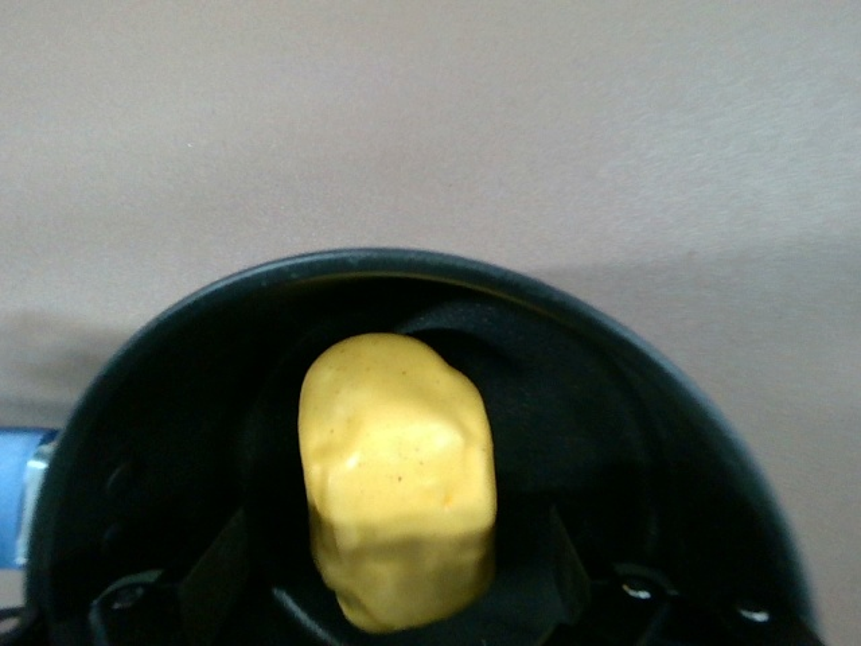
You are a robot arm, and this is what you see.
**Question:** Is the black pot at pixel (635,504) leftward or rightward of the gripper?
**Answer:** Right

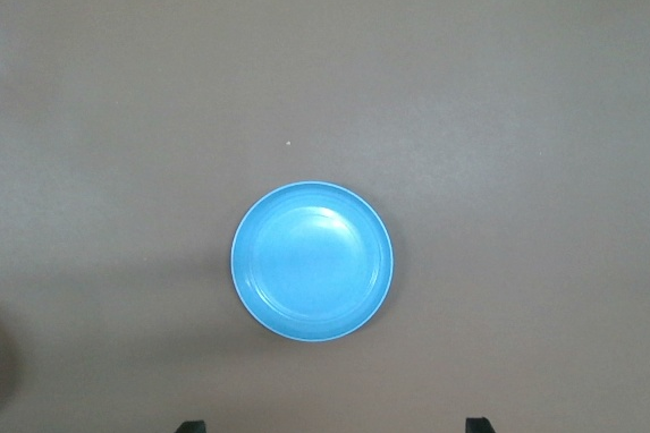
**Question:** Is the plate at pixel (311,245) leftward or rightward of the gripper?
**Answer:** Left

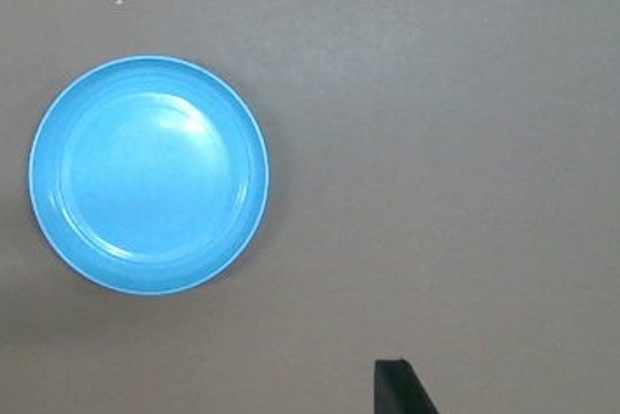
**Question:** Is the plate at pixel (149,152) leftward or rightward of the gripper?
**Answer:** Left

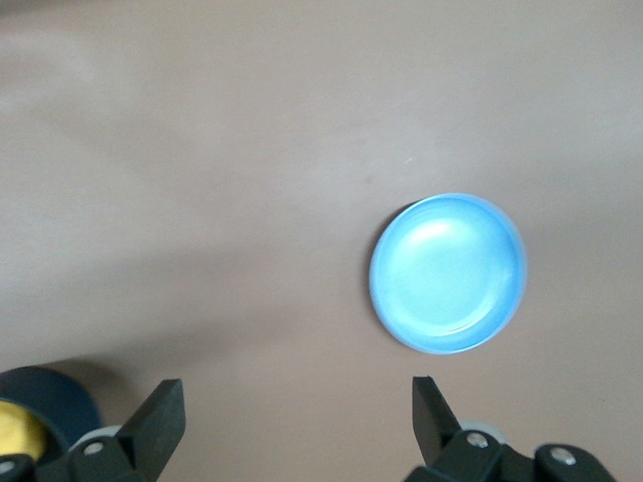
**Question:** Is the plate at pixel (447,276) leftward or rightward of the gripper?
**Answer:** Right

